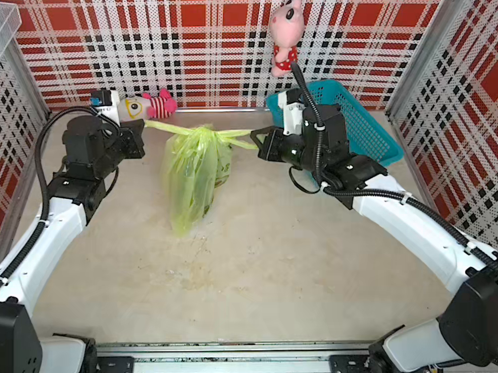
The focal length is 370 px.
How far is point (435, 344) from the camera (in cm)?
53.1
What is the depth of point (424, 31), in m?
1.045
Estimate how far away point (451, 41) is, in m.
0.990
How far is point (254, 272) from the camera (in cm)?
90.0
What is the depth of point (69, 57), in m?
1.113
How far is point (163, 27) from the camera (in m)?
1.047
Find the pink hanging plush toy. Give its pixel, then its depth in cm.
(286, 21), 92.9 cm
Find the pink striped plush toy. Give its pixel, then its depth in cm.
(161, 108), 116.6 cm
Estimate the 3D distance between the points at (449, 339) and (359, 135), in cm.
71.7
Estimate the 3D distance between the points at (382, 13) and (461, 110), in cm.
33.0
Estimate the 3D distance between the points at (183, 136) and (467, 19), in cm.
77.6
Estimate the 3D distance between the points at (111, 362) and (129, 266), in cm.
20.7
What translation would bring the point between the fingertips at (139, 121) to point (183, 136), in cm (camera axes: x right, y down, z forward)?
9.6, 3.3, 0.6
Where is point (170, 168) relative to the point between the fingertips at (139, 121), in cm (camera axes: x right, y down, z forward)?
6.5, 10.7, 3.1
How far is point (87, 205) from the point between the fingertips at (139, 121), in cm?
27.0
